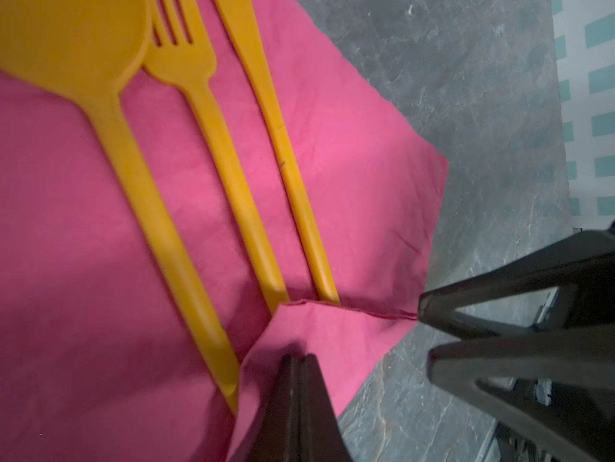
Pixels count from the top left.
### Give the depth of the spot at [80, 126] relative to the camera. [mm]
63 mm

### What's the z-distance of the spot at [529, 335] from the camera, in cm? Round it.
9 cm

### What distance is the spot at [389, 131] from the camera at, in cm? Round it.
14 cm

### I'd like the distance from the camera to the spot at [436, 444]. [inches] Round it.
7 in

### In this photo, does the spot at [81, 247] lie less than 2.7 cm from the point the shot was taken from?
No

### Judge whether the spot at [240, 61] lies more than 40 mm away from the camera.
Yes

